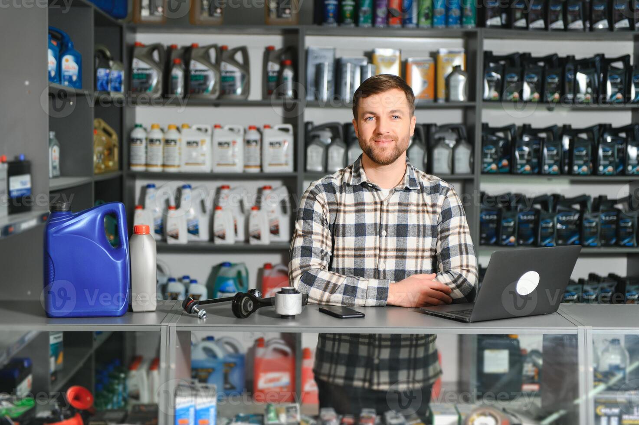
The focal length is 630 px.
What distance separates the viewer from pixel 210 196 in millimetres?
4117

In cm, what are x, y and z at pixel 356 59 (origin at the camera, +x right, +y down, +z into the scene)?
(23, -94, 387)

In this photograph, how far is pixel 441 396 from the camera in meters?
1.19

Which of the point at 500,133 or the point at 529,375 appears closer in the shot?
the point at 529,375

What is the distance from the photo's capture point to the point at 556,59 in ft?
12.8

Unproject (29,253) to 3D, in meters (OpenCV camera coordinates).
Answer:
(-1.23, 0.17, 2.68)

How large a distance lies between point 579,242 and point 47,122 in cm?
310

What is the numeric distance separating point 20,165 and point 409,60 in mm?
2398

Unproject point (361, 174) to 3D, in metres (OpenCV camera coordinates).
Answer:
(0.14, -0.13, 2.12)

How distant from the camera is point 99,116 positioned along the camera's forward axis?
3879 millimetres

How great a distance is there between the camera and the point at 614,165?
12.7ft

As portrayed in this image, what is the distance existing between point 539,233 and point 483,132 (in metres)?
0.71

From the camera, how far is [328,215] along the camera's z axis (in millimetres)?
2105

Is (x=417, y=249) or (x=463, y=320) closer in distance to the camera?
(x=463, y=320)

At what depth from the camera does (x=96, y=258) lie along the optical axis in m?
1.45

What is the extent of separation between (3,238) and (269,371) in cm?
187

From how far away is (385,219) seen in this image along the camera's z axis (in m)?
2.10

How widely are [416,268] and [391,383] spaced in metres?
0.95

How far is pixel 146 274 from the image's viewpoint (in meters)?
1.50

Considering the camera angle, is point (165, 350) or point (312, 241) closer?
point (165, 350)

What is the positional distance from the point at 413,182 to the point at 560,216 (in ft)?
6.94

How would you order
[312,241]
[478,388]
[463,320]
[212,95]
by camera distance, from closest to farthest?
[478,388]
[463,320]
[312,241]
[212,95]

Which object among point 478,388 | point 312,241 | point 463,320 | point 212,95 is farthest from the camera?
point 212,95
